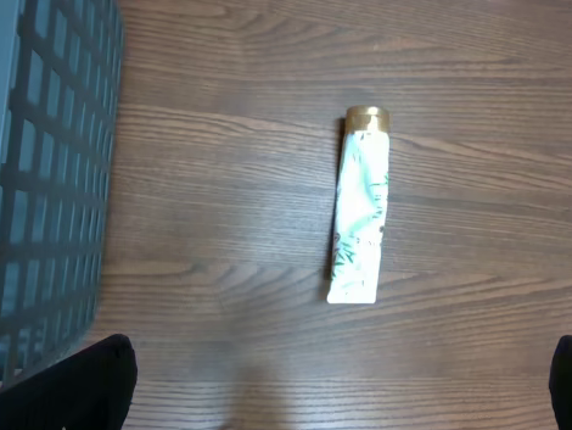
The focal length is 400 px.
Would the hand remain short of the white tube following a 150 mm forward move along its axis?
yes

L/R offset to the white tube from the tips? Roughly is fine.
Close to 28 mm right.

